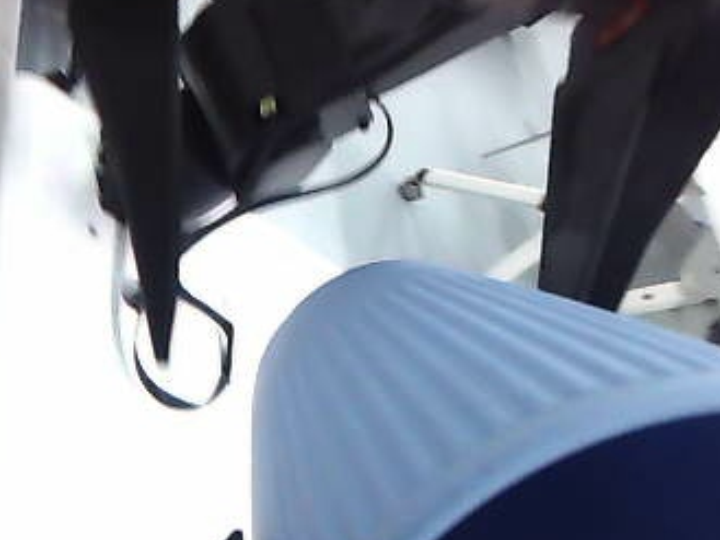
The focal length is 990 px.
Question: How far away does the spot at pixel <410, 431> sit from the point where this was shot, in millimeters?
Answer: 92

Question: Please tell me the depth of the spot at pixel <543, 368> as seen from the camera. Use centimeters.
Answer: 9.1

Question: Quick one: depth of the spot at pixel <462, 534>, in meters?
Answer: 0.180

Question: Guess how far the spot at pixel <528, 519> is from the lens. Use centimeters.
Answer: 17.8

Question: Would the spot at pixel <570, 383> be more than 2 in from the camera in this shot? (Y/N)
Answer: Y

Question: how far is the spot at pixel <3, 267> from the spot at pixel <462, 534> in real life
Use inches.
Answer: 11.9

